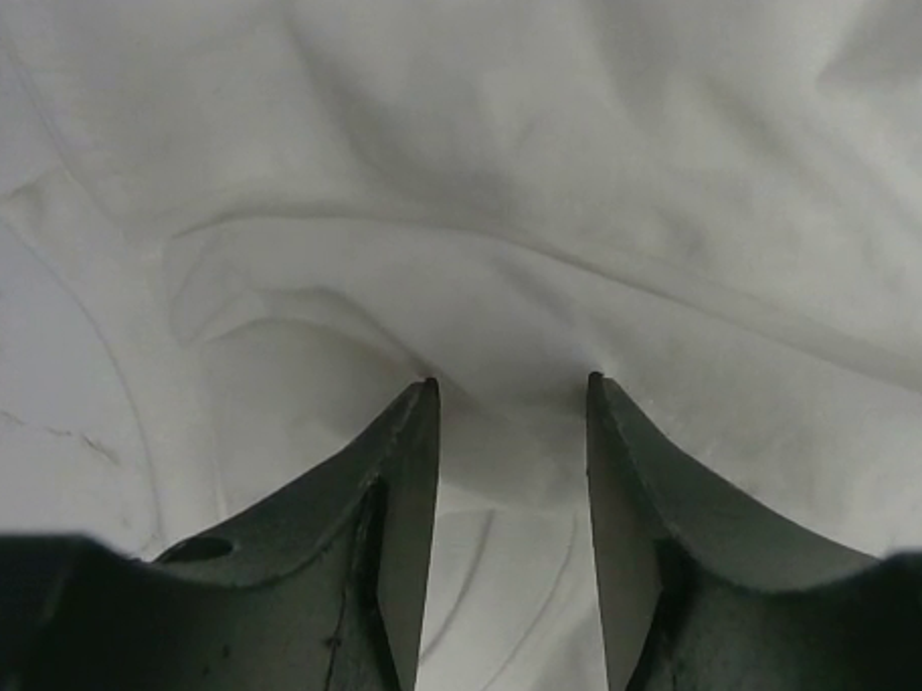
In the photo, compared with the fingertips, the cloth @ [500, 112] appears higher.
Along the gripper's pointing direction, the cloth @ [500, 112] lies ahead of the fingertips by 4.3 cm.
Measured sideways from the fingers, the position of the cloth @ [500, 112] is 0.2 cm left.
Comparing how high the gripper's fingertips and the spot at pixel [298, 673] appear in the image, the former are higher.
